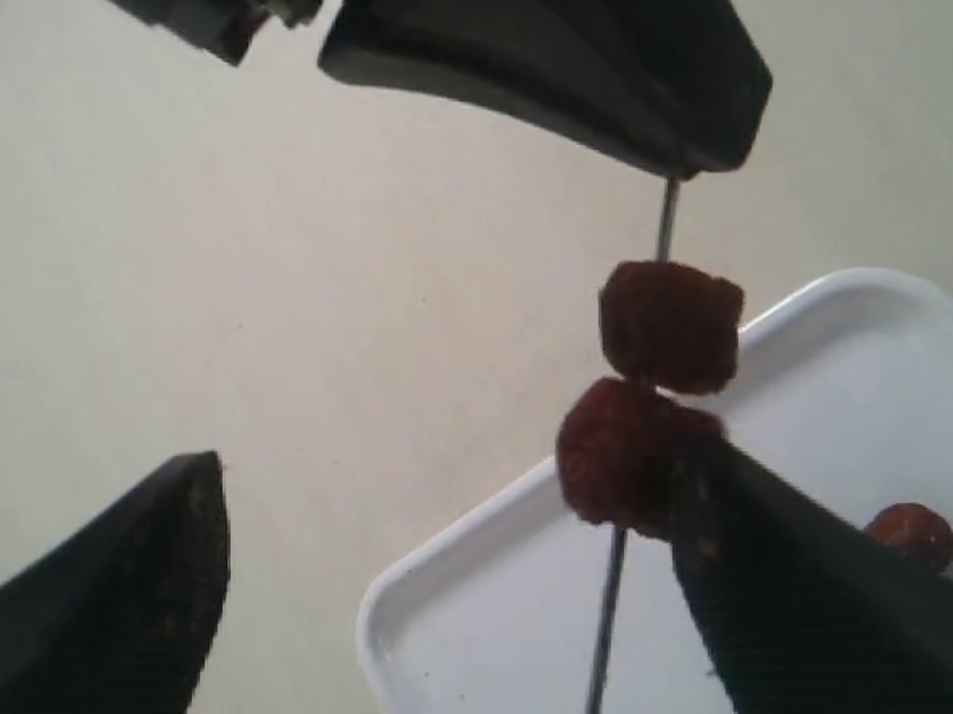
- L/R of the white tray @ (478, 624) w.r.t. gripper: Right
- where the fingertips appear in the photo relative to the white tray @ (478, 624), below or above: Above
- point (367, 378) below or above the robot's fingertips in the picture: Above
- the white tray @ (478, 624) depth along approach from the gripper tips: 15.1 centimetres
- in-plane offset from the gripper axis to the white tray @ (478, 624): Right by 1.6 centimetres; down by 16.4 centimetres
